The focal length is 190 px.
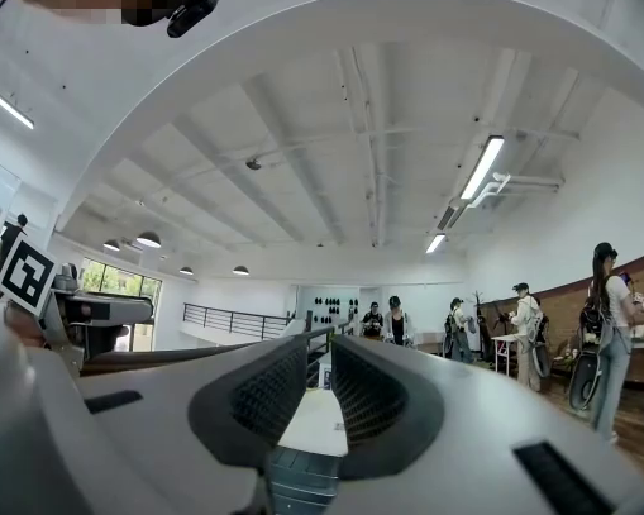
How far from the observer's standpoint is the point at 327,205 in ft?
14.821

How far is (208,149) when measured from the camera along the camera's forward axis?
9.314ft

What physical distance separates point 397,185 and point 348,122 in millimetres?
1665

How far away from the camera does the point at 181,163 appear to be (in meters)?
3.153

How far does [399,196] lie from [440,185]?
87.4cm

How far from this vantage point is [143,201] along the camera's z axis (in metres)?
3.898

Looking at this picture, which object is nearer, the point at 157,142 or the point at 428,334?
the point at 157,142

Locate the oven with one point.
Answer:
(299, 471)

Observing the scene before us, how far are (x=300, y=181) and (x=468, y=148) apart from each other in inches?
114.52

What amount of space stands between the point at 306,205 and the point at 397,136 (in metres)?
2.609

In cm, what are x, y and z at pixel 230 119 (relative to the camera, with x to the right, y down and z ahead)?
(-135.8, -203.8, 227.3)

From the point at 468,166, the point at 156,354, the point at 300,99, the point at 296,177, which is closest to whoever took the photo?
the point at 156,354

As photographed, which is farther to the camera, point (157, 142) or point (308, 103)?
point (157, 142)

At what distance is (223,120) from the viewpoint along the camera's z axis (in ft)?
7.501

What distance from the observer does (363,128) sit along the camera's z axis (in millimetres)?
2257

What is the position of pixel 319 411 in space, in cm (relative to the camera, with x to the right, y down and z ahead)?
(-0.5, 36.1, 38.2)

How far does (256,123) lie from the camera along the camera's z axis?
234.8 cm

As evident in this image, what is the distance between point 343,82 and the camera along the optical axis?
1556 mm
